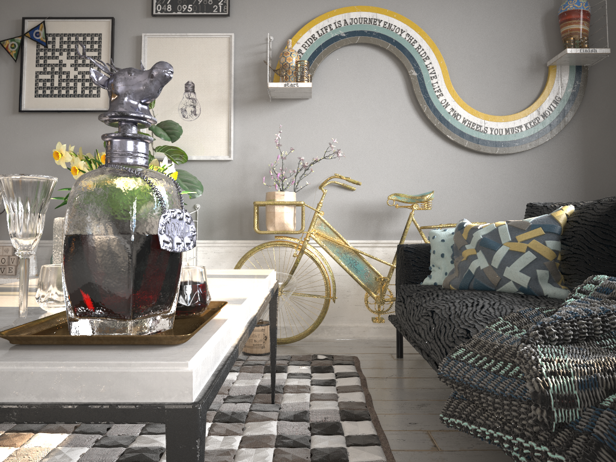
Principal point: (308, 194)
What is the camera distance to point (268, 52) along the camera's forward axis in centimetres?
337

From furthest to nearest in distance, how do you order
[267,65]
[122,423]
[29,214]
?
[267,65], [29,214], [122,423]

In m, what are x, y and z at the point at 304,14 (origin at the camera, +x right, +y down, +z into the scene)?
(-0.02, -1.15, 3.39)

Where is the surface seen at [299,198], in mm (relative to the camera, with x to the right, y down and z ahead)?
(-54, 22, 3306)

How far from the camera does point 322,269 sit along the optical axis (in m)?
3.06

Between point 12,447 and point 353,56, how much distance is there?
8.80ft

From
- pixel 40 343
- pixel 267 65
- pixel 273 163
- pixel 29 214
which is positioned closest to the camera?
pixel 40 343

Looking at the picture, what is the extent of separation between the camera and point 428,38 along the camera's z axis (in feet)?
10.9

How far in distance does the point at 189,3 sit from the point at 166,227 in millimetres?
2982

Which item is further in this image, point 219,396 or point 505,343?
point 219,396

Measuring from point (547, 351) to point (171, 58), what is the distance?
9.70 feet

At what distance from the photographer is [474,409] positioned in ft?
3.71

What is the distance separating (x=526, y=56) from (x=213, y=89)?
6.51 ft

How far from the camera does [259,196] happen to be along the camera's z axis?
331 centimetres

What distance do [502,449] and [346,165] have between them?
240 cm

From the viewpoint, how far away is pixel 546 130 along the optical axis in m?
3.29

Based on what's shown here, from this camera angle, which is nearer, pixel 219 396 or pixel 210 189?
pixel 219 396

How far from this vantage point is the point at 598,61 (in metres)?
3.36

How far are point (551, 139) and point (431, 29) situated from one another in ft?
3.35

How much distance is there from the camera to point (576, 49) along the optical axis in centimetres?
309

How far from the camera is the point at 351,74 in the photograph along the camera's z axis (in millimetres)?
3358

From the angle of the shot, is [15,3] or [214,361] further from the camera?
[15,3]

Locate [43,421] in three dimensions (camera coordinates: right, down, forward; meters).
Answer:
(-0.28, 0.24, 0.57)
